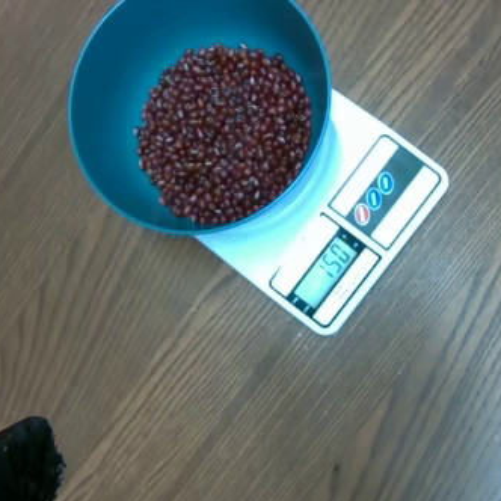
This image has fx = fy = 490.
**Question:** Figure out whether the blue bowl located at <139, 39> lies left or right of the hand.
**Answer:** left

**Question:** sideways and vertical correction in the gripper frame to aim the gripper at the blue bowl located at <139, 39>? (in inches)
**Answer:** left: 4.3 inches, up: 2.7 inches

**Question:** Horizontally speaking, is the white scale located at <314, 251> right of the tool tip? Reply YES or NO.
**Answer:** YES

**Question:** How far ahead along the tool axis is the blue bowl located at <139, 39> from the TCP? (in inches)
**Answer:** 11.8 inches

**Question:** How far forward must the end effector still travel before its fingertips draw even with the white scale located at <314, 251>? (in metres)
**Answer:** 0.264 metres

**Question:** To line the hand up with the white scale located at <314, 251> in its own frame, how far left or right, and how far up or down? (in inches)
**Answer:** right: 0.5 inches, down: 2.9 inches

